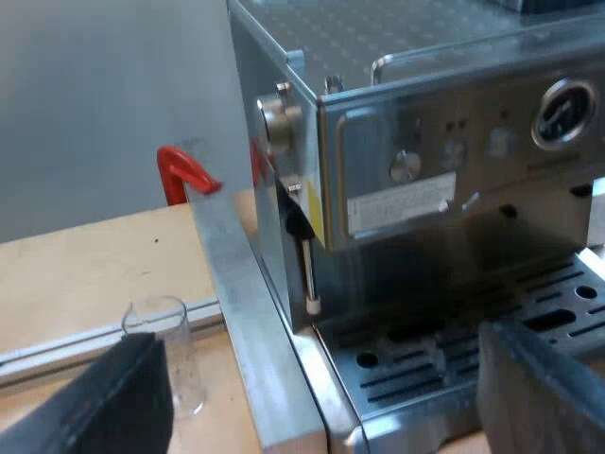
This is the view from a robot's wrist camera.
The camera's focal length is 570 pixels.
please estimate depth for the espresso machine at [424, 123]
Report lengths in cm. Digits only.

31.3

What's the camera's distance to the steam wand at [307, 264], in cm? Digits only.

48.0

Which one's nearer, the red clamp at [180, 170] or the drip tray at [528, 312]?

drip tray

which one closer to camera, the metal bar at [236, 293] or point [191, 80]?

metal bar at [236, 293]

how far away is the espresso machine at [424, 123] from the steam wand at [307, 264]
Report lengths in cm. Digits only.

19.7

